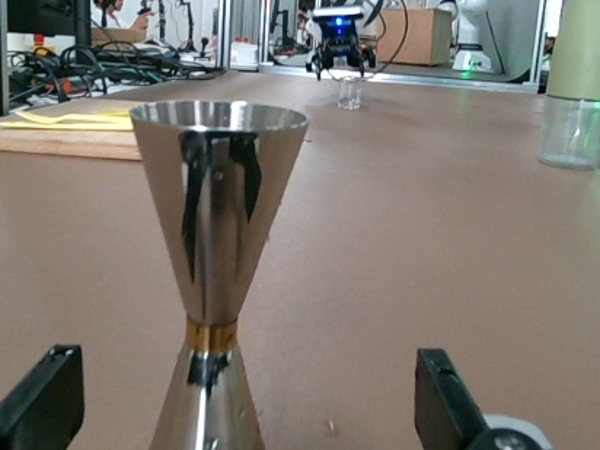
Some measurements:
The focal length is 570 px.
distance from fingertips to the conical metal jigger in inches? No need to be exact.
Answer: 3 inches
